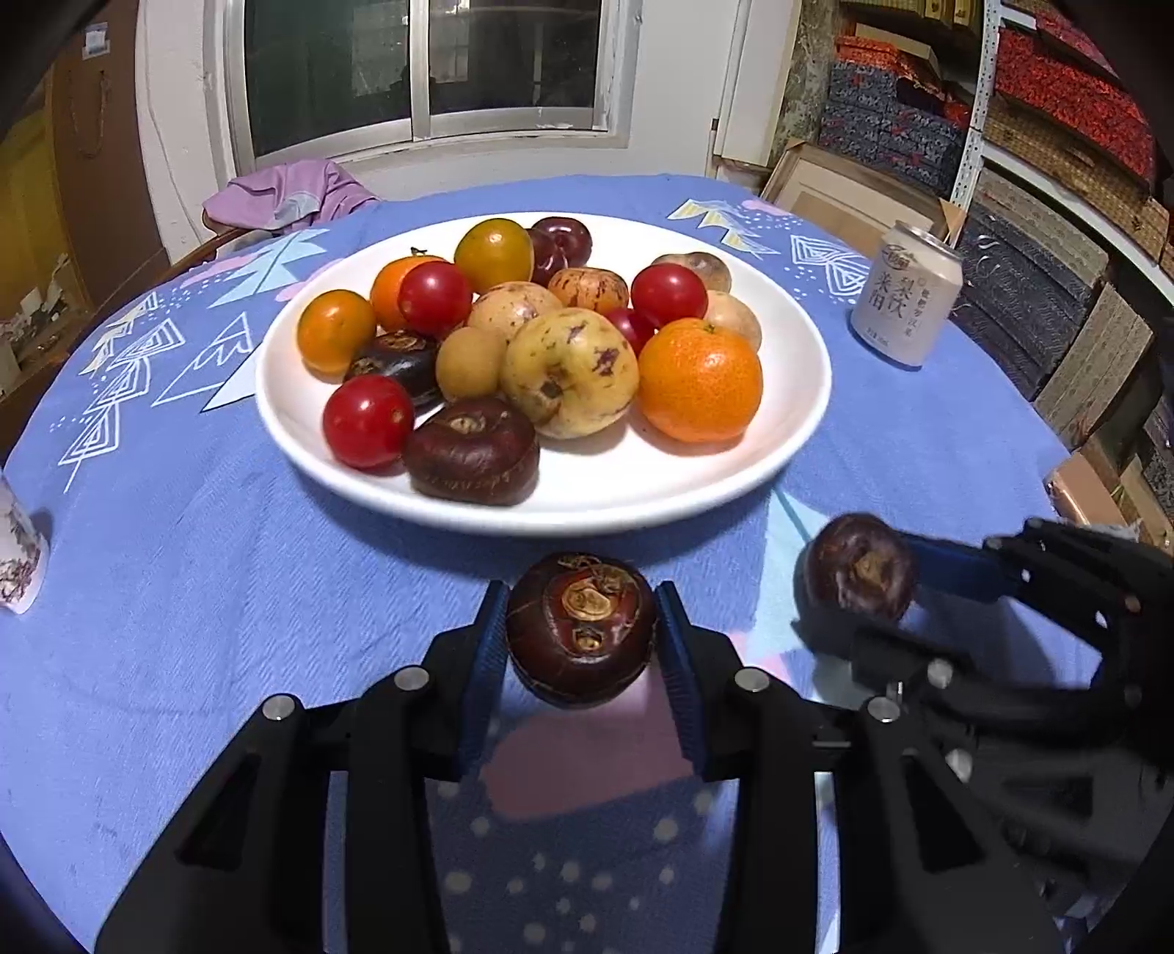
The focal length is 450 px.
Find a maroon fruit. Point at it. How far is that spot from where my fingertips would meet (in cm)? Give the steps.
Where the fingertips would meet: at (579, 601), depth ~ 13.1 cm
Maroon fruit: at (580, 614), depth ~ 10.5 cm
Ahead = object depth - fingertip depth = 10.5 - 13.1 = -2.6 cm
Right of the fingertips ~ 0.0 cm
Down from the fingertips ~ -0.4 cm
Total distance = sqrt(ahead**2 + right**2 + down**2) = sqrt((-2.6)**2 + 0.0**2 + (-0.4)**2) = 2.6 cm
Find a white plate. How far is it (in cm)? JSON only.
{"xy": [621, 478], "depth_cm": 15.5}
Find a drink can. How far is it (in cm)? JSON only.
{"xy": [915, 279], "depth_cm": 19.9}
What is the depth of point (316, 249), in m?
0.30
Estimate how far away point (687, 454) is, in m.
0.16
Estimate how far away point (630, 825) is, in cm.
9.1
